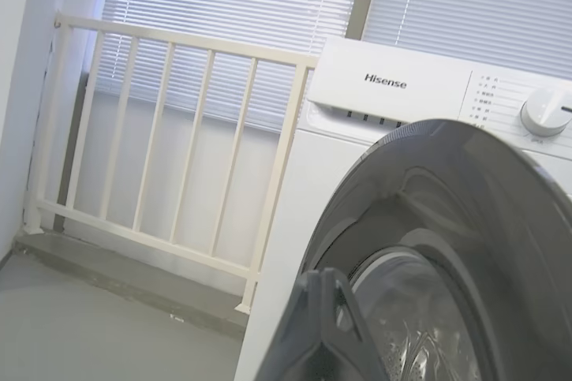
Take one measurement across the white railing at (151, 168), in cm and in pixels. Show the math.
Real span ≈ 81.5 cm
Opposite edges: (132, 241), (188, 34)
Span in pixels = √((188 - 132)² + (241 - 34)²) = 214 px
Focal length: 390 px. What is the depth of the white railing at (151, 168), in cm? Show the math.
Depth = focal length · real span / span in pixels = 390 · 81.5 / 214 = 148.5 cm
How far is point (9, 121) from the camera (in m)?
1.226
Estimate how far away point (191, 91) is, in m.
1.454
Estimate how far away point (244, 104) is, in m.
1.399
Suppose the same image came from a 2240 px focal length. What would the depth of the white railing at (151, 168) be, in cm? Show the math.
Depth = focal length · real span / span in pixels = 2240 · 81.5 / 214 = 853.1 cm
